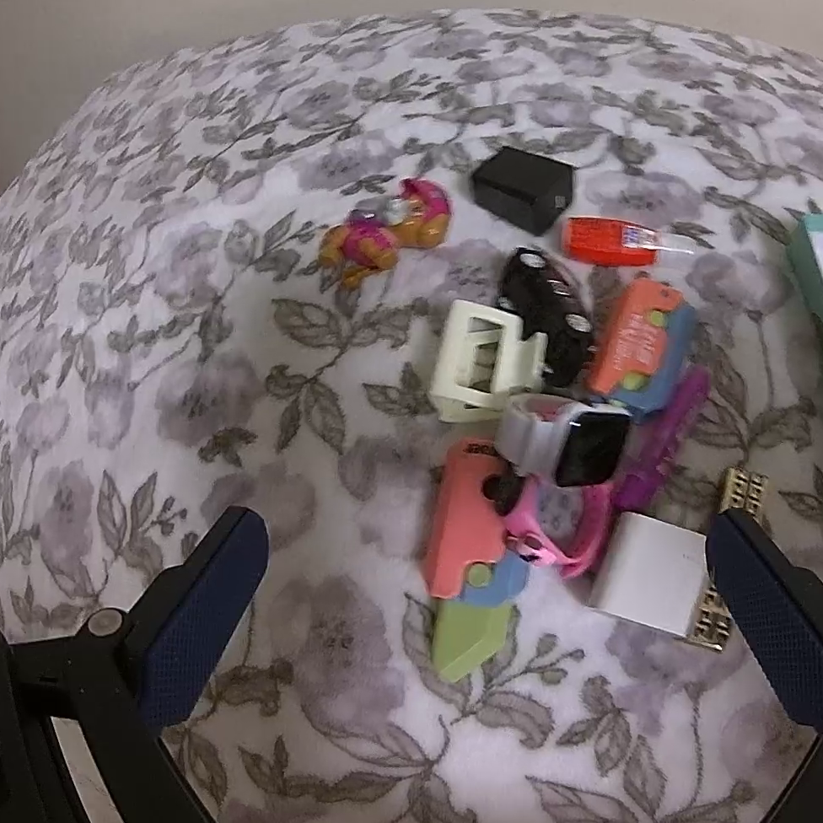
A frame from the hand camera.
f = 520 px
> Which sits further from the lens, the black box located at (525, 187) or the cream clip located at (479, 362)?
the black box
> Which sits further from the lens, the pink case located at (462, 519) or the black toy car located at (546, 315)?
the black toy car
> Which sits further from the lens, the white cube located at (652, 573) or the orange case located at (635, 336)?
the orange case
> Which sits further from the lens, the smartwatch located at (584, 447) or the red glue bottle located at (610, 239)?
the red glue bottle
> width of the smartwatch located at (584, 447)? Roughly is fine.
3 centimetres
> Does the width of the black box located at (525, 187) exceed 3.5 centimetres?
yes
